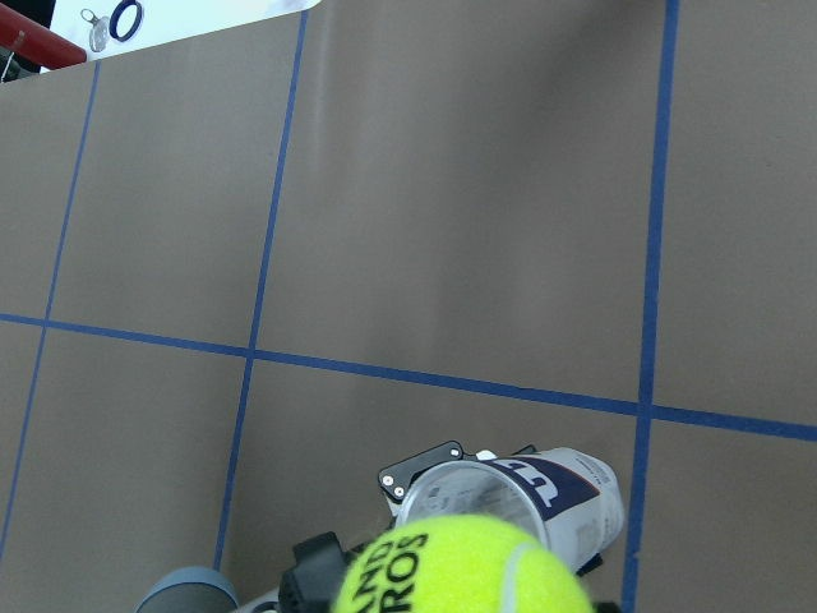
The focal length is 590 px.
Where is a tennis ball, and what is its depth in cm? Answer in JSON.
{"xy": [449, 562], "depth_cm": 12.7}
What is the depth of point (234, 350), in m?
0.65
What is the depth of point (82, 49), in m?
1.08
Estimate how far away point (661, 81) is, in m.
0.47
